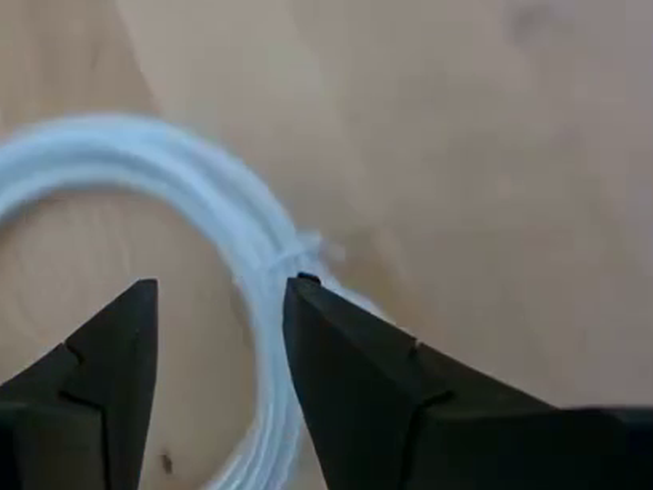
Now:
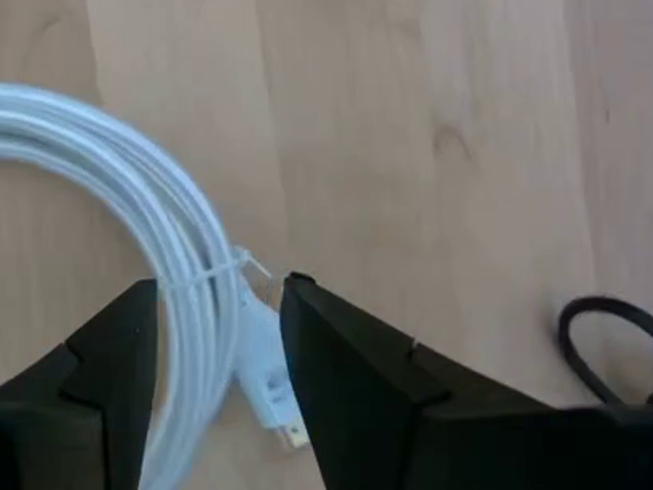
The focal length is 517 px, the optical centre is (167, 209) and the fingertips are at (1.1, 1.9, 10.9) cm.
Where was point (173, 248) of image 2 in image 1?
[240, 238]
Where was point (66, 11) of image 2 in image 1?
[111, 39]
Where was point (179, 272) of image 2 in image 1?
[249, 262]
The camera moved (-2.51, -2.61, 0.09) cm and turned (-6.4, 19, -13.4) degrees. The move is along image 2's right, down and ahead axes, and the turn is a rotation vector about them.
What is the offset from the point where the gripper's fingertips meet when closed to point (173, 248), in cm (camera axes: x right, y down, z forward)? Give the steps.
In image 1: (240, 238)
Lens distortion: small
Without the rotation = (240, 238) rotated by (6.4, -19, 13.4) degrees = (66, 176)
Disparity in x = 66 - 173 = -107 px
Pixels from centre = 66 - 167 = -101 px
Depth = (focal length * move right - pixels from centre * move ahead) / disparity = (517 * (-2.51) - (-101) * 0.09) / (-107) = (-1297.67 - (-9.09)) / (-107) = -1288.58 / (-107) = 12.0 cm
Right of the camera = (x - centre x) * depth / focal length = (173 - 167) * 12.0 / 517 = 0.1 cm
Down from the camera = (y - centre y) * depth / focal length = (248 - 209) * 12.0 / 517 = 0.9 cm
Offset = (right, down, depth) - fingertips = (0.1, 0.9, 12.0) - (1.1, 1.9, 10.9) = (-1.0, -1.0, 1.1) cm
Between the fingers? maybe
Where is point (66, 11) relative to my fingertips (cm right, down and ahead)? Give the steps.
In image 1: (111, 39)
Lens distortion: small
Without the rotation = (111, 39) rotated by (6.4, -19, 13.4) degrees = (-26, -77)
Disparity in x = -26 - 66 = -92 px
Pixels from centre = -26 - 167 = -193 px
Depth = (focal length * move right - pixels from centre * move ahead) / disparity = (517 * (-2.51) - (-193) * 0.09) / (-92) = (-1297.67 - (-17.37)) / (-92) = -1280.3 / (-92) = 13.9 cm
Right of the camera = (x - centre x) * depth / focal length = (66 - 167) * 13.9 / 517 = -2.7 cm
Down from the camera = (y - centre y) * depth / focal length = (11 - 209) * 13.9 / 517 = -5.3 cm
Offset = (right, down, depth) - fingertips = (-2.7, -5.3, 13.9) - (1.1, 1.9, 10.9) = (-3.8, -7.2, 3.0) cm
Between the fingers? no
